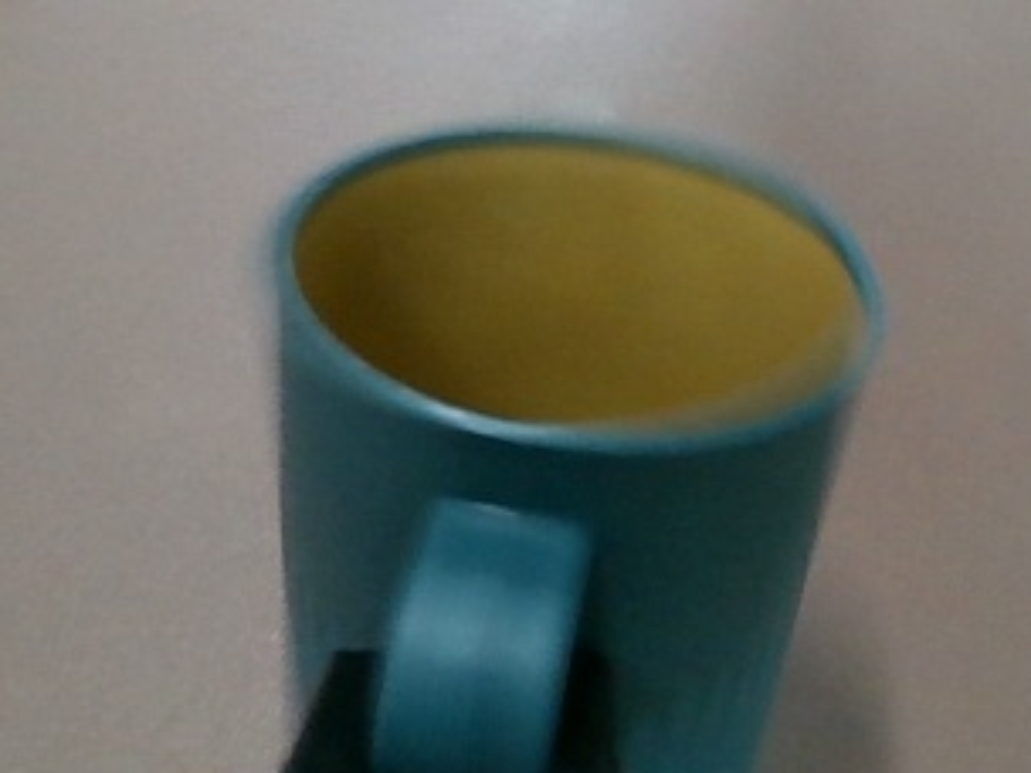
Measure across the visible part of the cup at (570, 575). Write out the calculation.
Actual span ≈ 6.7 cm
Edges: (287, 583), (806, 570)
Span in pixels = √((806 − 287)² + (583 − 570)²) = 519 px
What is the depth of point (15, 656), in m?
0.215
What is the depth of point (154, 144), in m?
0.387
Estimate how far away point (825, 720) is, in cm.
22.4
